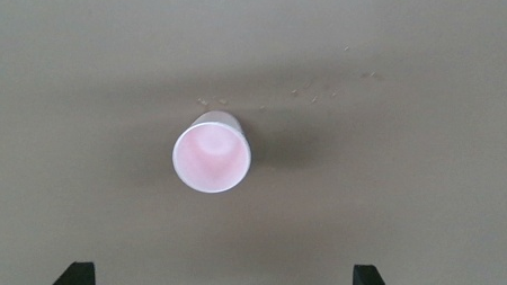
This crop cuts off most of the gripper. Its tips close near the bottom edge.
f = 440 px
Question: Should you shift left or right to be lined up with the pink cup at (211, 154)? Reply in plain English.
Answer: Compared with the jaws, the pink cup at (211, 154) is off to the left.

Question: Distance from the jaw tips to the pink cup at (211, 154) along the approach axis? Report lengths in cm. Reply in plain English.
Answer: For the fingertips to be even with the pink cup at (211, 154), the arm must advance 33.9 cm.

